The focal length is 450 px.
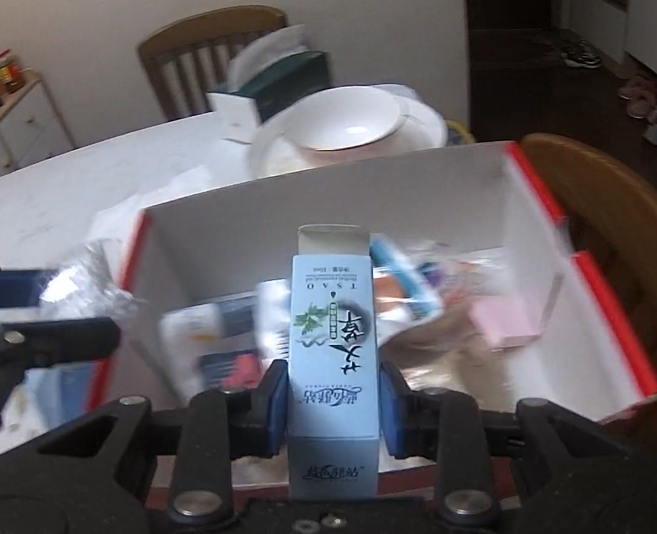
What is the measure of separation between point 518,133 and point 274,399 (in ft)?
6.46

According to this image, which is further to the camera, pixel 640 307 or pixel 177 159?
pixel 177 159

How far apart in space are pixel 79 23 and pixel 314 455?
4.612ft

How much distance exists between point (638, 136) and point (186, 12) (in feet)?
6.18

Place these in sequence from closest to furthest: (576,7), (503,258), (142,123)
(503,258) < (142,123) < (576,7)

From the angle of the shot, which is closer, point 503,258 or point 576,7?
point 503,258

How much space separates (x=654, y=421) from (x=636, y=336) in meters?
0.11

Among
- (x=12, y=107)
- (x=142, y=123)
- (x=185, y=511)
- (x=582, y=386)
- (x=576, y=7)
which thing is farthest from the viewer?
(x=576, y=7)

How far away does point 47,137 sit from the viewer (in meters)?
1.19

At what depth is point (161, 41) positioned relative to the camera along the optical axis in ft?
3.63

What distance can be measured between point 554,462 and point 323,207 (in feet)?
0.94

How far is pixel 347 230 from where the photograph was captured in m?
0.17

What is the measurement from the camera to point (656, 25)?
5.101 ft

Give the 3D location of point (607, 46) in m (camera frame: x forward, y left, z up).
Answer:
(2.063, -1.599, 1.262)

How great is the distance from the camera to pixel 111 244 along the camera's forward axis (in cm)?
47.2

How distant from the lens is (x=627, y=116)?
5.844ft

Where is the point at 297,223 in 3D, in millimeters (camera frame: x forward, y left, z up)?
(346, 23, 33)

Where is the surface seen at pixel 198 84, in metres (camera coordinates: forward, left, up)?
(1.242, 0.382, 0.533)

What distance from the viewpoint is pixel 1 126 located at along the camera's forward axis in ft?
3.17

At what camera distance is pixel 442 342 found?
288 mm

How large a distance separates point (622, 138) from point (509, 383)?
193.4 centimetres

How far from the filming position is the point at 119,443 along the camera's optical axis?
0.230ft

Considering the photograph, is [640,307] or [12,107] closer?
[640,307]
